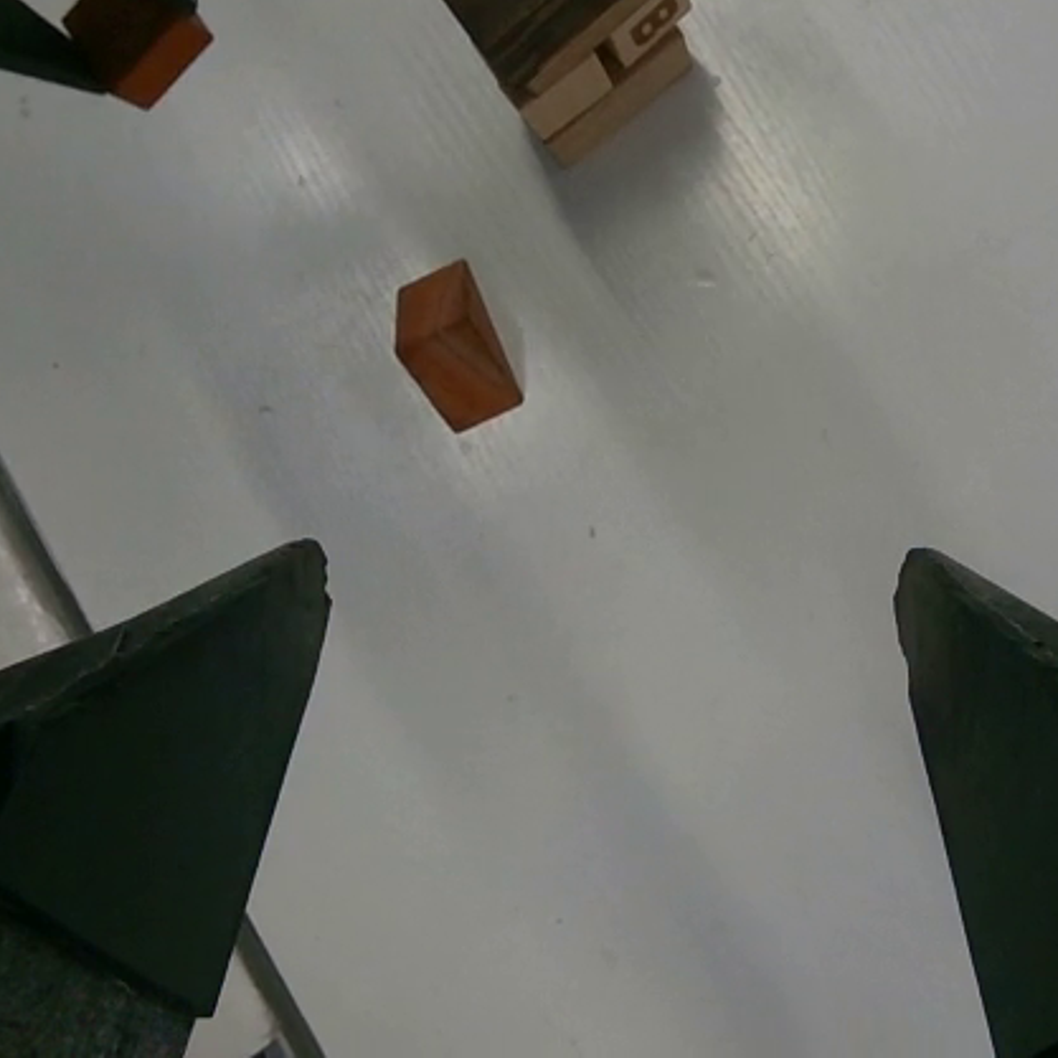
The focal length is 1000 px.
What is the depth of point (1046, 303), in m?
0.34
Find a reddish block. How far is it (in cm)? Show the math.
Pixel: (452, 353)
Edges: (420, 280), (481, 422)
Size in pixels = sqrt((481 - 420)^2 + (422 - 280)^2) = 155 px
Real size: about 5.7 cm
Depth = focal length * real size / size in pixels = 1000 * 5.7 / 155 = 36.8 cm
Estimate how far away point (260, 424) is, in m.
0.39
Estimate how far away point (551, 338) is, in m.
0.37
